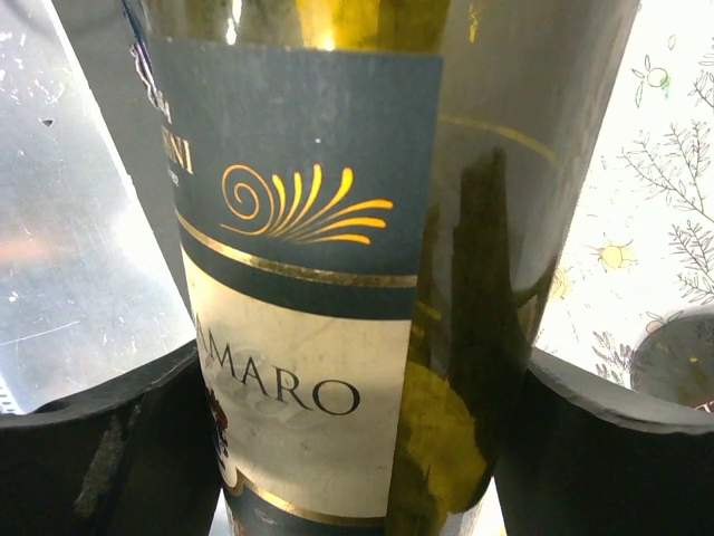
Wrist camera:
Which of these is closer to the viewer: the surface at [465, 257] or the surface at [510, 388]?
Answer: surface at [465, 257]
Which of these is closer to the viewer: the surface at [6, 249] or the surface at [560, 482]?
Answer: surface at [560, 482]
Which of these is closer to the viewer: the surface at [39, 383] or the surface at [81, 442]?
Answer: surface at [81, 442]
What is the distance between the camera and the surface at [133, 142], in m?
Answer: 0.319
